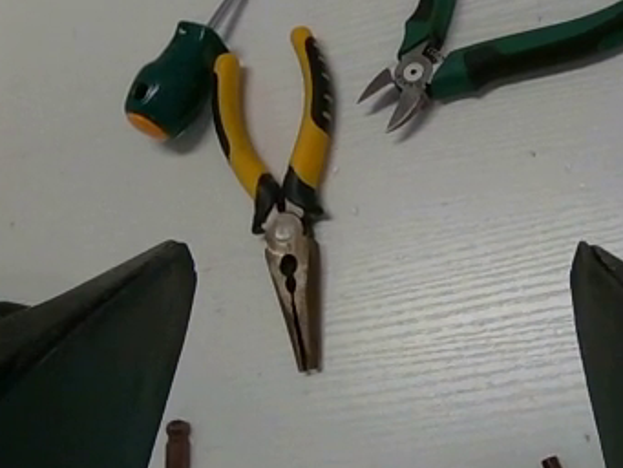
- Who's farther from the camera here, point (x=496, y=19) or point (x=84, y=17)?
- point (x=84, y=17)
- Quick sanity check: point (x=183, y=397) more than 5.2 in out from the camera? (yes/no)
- yes
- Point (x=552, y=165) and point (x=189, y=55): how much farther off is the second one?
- 2.8 in
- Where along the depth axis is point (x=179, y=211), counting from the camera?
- 14.3 in
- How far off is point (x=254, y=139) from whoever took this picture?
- 14.1 in
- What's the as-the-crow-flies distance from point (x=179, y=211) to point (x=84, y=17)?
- 6.1 in
